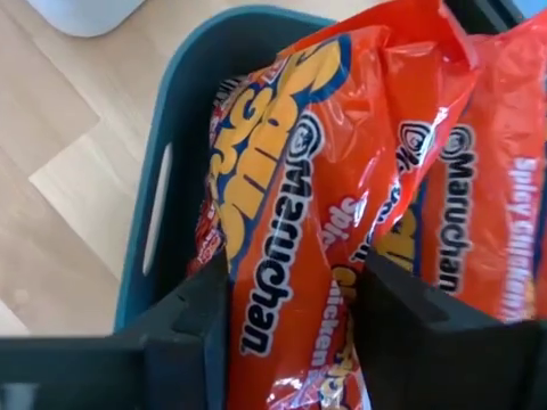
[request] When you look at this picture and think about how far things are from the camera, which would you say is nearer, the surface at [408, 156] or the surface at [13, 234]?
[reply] The surface at [408, 156]
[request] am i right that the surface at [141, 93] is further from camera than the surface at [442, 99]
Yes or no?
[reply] Yes
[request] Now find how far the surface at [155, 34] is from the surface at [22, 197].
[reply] 0.106 m
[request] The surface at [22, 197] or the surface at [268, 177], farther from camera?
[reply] The surface at [22, 197]
